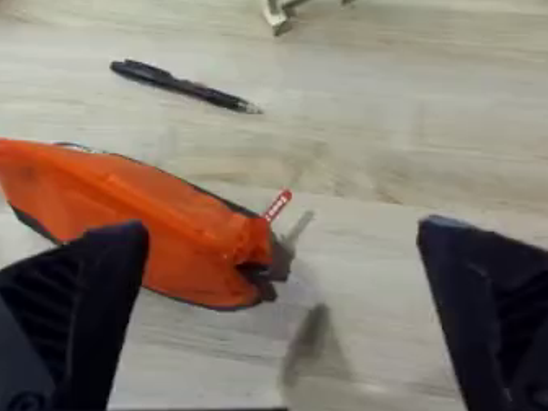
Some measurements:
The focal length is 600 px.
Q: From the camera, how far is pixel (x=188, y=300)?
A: 44.5 centimetres.
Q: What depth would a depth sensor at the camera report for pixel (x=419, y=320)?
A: 43.6 centimetres.
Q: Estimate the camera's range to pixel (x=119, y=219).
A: 40.2 centimetres.
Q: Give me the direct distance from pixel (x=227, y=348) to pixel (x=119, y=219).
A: 12.9 centimetres.
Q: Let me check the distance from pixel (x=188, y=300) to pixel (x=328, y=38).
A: 25.4 centimetres.
